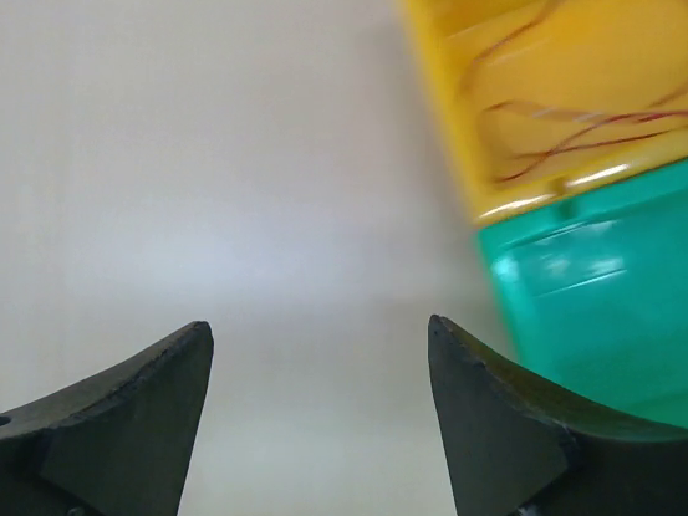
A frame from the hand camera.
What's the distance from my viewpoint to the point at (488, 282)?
26.6 cm, roughly.
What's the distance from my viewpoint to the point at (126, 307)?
31.1 cm, roughly.
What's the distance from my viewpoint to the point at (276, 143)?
29.2 cm, roughly.
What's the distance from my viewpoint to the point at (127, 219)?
31.2 cm, roughly.
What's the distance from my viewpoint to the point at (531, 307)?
25.2 cm, roughly.
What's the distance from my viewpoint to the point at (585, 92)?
25.5 cm, roughly.
